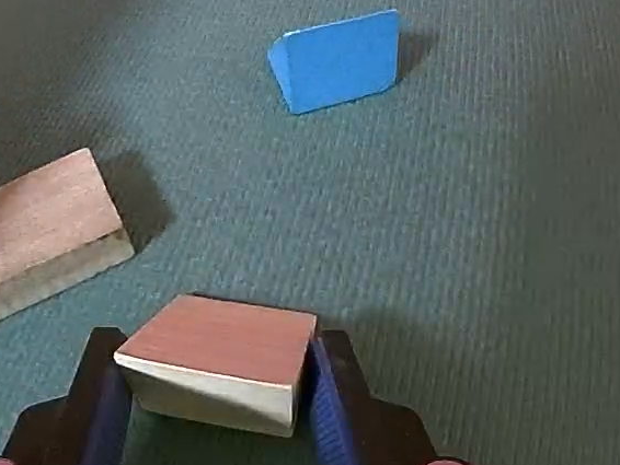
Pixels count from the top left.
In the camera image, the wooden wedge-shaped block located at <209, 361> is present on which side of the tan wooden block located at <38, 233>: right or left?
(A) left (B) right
B
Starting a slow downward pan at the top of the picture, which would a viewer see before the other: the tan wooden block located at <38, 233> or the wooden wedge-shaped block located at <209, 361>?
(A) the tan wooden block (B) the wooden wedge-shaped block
A
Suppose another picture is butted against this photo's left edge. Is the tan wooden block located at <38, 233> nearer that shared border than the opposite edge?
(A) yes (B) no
A
